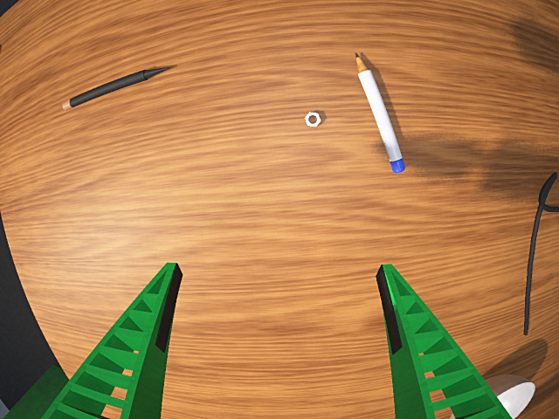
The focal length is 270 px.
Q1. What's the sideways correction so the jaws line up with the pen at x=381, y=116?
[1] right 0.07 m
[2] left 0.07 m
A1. 1

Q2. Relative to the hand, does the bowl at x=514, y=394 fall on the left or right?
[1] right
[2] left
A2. 1

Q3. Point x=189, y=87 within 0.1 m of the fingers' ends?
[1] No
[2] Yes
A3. 1

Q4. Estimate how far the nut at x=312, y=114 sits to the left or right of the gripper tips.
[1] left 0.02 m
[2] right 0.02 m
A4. 2

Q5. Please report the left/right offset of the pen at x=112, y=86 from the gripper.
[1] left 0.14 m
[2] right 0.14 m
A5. 1

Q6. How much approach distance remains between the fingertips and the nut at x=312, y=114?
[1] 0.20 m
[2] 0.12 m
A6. 2

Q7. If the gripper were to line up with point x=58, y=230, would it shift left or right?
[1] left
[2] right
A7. 1

